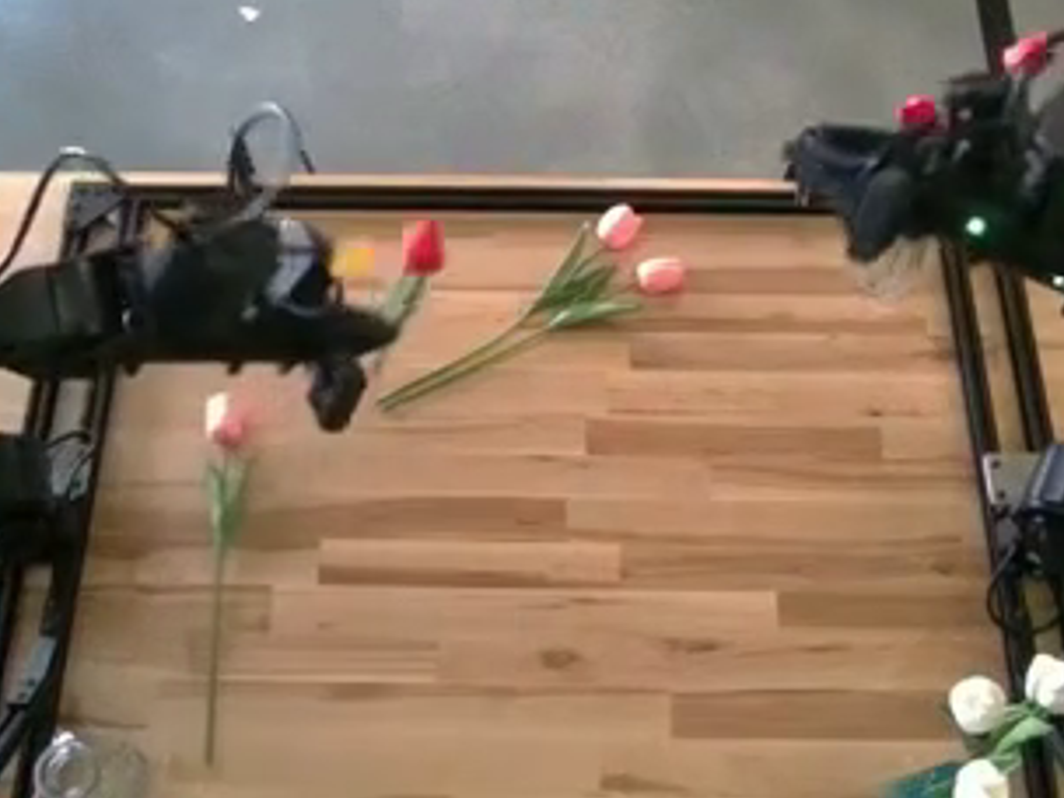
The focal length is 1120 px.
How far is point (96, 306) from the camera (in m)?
0.73
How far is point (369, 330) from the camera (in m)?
0.88
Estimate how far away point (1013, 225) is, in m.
0.69
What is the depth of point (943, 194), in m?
0.71
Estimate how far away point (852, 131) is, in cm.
78.5
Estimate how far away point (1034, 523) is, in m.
0.92
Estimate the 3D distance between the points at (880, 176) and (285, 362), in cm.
44.5
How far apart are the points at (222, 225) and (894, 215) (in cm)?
42.5
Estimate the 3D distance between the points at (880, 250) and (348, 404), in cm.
37.8
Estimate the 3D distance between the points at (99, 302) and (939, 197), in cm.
55.1
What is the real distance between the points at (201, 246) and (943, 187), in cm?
47.7
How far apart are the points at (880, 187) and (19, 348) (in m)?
0.55
